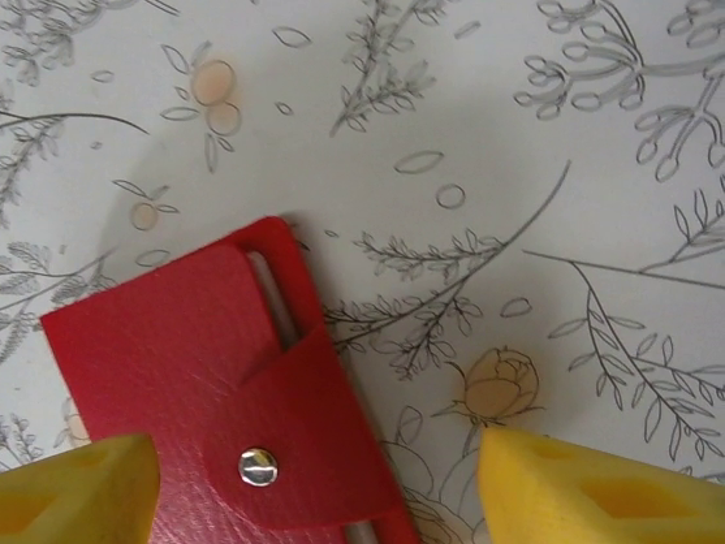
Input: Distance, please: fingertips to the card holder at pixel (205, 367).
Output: It's 46 mm.
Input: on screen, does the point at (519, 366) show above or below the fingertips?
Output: The point at (519, 366) appears above the fingertips in the image.
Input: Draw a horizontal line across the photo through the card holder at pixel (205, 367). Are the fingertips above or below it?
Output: In the photo, the fingertips are below the card holder at pixel (205, 367).
